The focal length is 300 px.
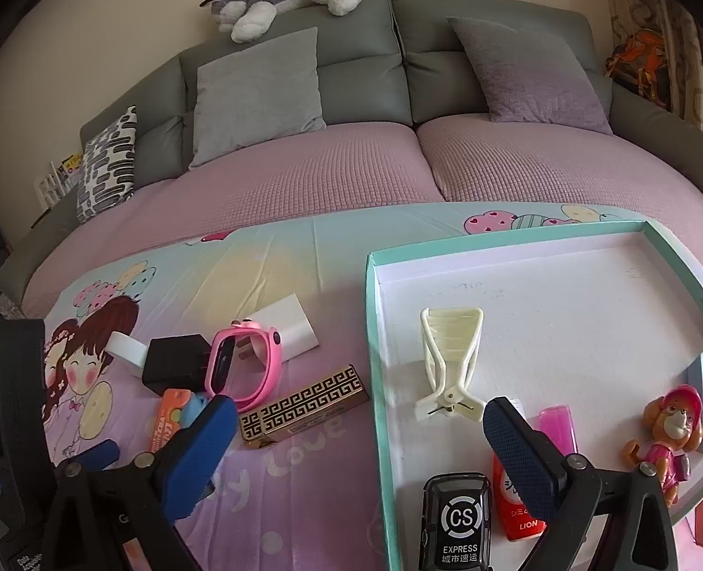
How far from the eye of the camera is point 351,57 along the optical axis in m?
0.717

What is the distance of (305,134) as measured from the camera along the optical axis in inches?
26.26

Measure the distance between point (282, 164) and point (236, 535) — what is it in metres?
0.551

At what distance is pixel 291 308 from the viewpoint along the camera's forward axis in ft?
0.668

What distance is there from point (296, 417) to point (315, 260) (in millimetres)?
153

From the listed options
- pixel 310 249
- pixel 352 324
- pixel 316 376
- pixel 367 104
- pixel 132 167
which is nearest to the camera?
pixel 316 376

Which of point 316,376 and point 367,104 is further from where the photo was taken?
point 367,104

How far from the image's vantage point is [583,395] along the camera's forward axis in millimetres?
128

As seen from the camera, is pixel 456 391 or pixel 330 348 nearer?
pixel 456 391

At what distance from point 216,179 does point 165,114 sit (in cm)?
66.0

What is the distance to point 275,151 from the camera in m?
0.594

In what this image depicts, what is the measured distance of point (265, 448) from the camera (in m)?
0.155

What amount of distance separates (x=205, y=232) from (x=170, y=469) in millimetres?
414

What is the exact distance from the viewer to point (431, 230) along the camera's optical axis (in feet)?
0.903

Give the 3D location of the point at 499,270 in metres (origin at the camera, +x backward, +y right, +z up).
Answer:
(-0.213, 0.116, 0.014)

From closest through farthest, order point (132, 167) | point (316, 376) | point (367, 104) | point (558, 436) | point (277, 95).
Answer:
1. point (558, 436)
2. point (316, 376)
3. point (277, 95)
4. point (367, 104)
5. point (132, 167)

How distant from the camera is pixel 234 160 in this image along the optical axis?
62.7 cm

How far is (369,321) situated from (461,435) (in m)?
0.084

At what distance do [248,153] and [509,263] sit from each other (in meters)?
0.643

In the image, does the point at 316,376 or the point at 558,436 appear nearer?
the point at 558,436

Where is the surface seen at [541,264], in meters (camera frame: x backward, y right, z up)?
(-0.207, 0.154, 0.020)

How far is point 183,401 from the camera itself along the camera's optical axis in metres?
0.169

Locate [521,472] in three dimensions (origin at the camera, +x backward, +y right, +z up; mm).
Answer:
(-66, 52, -56)
